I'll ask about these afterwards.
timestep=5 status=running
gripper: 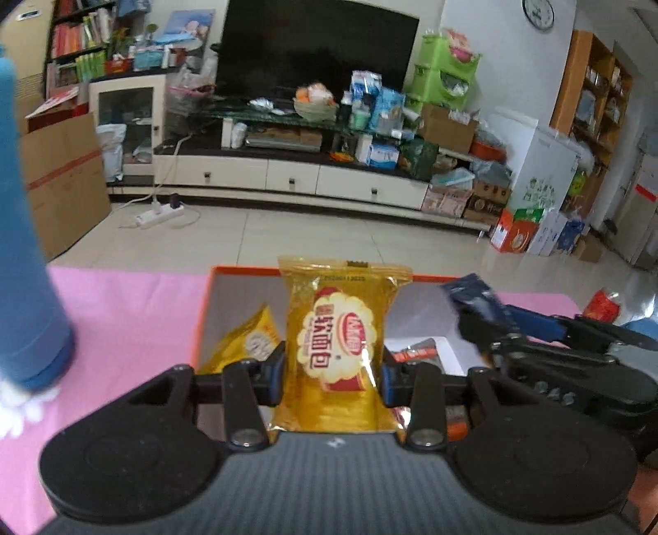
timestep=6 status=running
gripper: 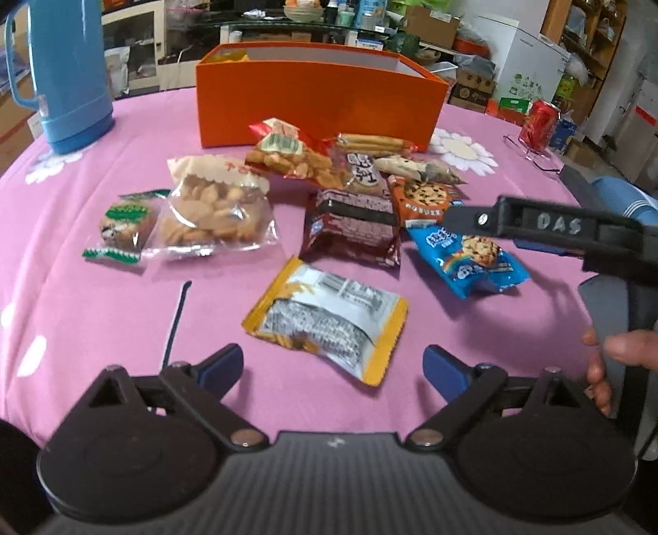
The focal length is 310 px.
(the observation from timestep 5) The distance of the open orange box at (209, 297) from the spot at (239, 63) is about 157.4 centimetres.
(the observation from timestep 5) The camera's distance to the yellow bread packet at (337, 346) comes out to 12.9 centimetres.
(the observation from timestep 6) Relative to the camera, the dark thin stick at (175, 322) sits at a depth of 17.4 centimetres.
